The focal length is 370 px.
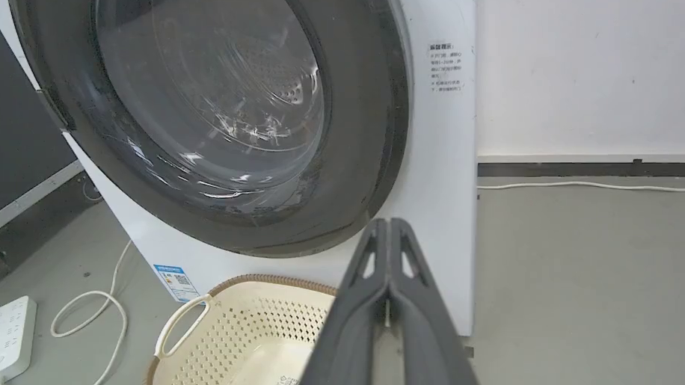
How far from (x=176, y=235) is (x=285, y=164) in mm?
271

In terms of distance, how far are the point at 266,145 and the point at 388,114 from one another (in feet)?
0.754

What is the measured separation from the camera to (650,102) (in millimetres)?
762

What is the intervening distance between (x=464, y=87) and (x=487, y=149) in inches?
25.47

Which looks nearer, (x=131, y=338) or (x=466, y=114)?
(x=466, y=114)

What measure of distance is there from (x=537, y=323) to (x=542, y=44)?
0.593 meters

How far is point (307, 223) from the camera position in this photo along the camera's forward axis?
47.3cm

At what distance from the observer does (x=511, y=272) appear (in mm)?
712

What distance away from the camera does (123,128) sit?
1.734 feet

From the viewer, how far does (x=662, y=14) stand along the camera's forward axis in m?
0.673

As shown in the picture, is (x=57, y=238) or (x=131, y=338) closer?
(x=131, y=338)

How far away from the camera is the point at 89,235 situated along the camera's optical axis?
1184mm

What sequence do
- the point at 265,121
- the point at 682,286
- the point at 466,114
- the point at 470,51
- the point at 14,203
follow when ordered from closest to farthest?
the point at 470,51
the point at 466,114
the point at 265,121
the point at 682,286
the point at 14,203

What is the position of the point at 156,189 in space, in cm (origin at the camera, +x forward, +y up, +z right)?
(54.8, 0.4, -26.4)

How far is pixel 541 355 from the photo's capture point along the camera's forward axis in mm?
560

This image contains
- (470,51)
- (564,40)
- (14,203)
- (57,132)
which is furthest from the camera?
(57,132)

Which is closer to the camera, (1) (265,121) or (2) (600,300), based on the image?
(1) (265,121)

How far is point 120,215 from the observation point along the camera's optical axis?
26.38 inches

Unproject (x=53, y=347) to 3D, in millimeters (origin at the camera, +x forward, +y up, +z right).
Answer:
(810, -333, -621)

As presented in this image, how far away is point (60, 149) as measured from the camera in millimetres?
1183

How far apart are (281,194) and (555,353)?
0.505 m

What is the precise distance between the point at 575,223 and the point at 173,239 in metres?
0.831

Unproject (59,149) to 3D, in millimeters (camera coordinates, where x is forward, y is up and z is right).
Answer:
(1179, 131, -859)
